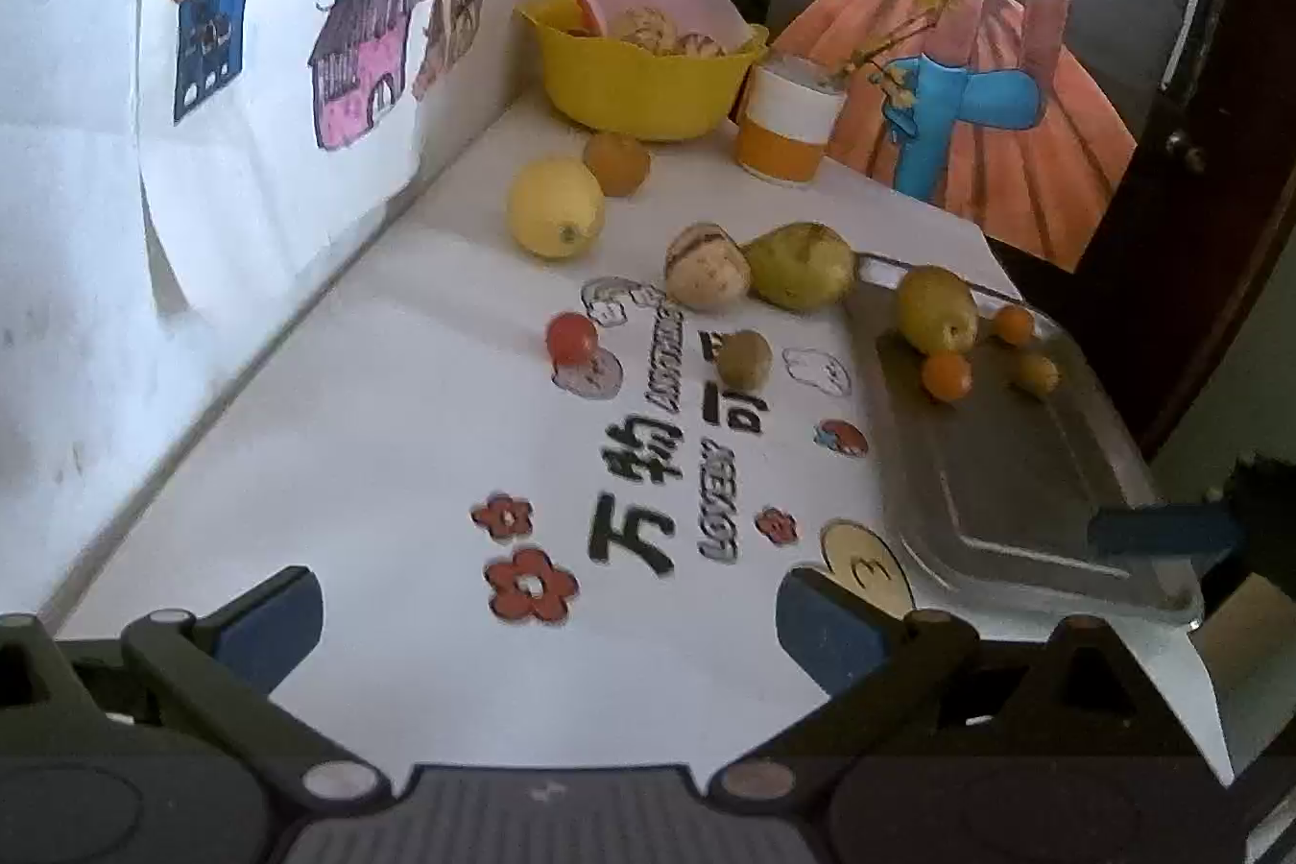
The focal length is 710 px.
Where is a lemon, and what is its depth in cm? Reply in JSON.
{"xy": [556, 208], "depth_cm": 36.2}
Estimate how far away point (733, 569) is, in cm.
24.7
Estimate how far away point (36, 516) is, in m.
0.163
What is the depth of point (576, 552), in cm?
24.2
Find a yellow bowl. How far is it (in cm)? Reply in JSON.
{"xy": [640, 91], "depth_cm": 51.1}
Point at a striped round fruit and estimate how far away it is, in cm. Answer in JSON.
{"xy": [705, 266], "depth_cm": 35.5}
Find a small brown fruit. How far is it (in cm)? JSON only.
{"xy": [743, 357], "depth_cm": 32.2}
